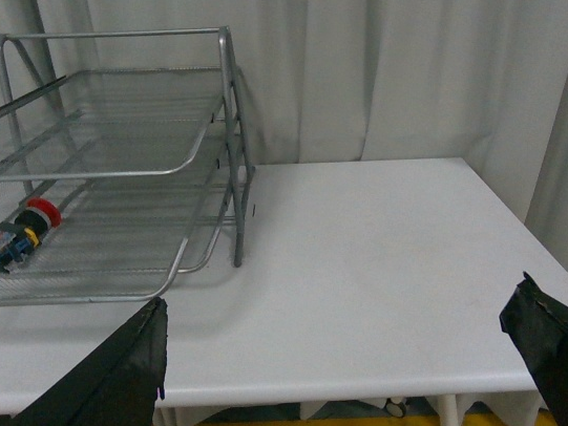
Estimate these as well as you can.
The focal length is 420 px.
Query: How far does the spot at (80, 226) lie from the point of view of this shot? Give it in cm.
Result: 60.4 cm
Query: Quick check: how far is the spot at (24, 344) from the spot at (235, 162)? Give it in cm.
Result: 30.9 cm
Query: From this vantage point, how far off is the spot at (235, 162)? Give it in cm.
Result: 54.2 cm
